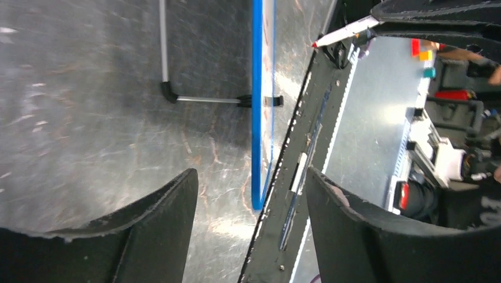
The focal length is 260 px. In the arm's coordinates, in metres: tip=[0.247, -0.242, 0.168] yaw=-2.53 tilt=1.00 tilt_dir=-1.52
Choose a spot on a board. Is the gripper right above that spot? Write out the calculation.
Board: pixel (260, 129)
Spot straight below the gripper: (154, 149)
Error right in the picture ≈ 0.008 m
Error up in the picture ≈ 0.026 m
Picture right, in the arm's axes = (cos(yaw), sin(yaw)) = (cos(-2.53), sin(-2.53)) = (-0.819, -0.574)
Picture up, in the arm's axes = (-sin(yaw), cos(yaw)) = (0.574, -0.819)
Move = error right × picture right + error up × picture up = 0.008 × (-0.819, -0.574) + 0.026 × (0.574, -0.819) = (0.008, -0.026) m
Goal = tip + move = (0.247, -0.242) + (0.008, -0.026) = (0.255, -0.268) m
Distance to move = √(0.008² + (-0.026)²) = 0.027 m
Lined up (within 0.02 m)? 0.027 ≥ 0.02, so no
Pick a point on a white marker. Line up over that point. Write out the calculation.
White marker: pixel (367, 23)
Spot straight below the gripper: (154, 149)
Error right in the picture ≈ 0.127 m
Error up in the picture ≈ 0.113 m
Picture right, in the arm's axes = (cos(yaw), sin(yaw)) = (cos(-2.53), sin(-2.53)) = (-0.819, -0.574)
Picture up, in the arm's axes = (-sin(yaw), cos(yaw)) = (0.574, -0.819)
Move = error right × picture right + error up × picture up = 0.127 × (-0.819, -0.574) + 0.113 × (0.574, -0.819) = (-0.039, -0.165) m
Goal = tip + move = (0.247, -0.242) + (-0.039, -0.165) = (0.208, -0.407) m
Distance to move = √((-0.039)² + (-0.165)²) = 0.170 m
Already lined up (within 0.02 m)? 0.170 ≥ 0.02, so no
